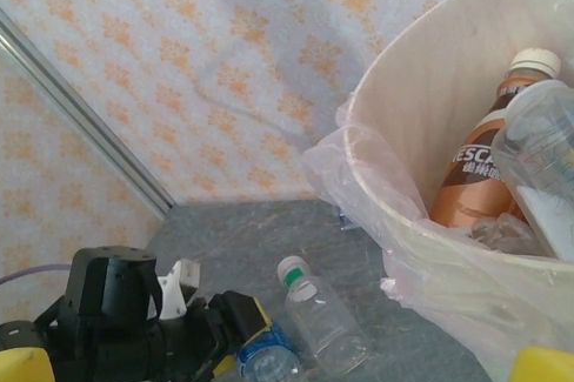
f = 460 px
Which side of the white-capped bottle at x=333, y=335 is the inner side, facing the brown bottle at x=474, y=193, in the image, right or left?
right

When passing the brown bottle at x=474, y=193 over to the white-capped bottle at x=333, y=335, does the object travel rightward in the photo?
no

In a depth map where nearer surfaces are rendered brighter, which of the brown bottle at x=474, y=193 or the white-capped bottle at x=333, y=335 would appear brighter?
the brown bottle

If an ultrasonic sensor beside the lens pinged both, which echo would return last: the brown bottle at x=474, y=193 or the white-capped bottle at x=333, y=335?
the white-capped bottle

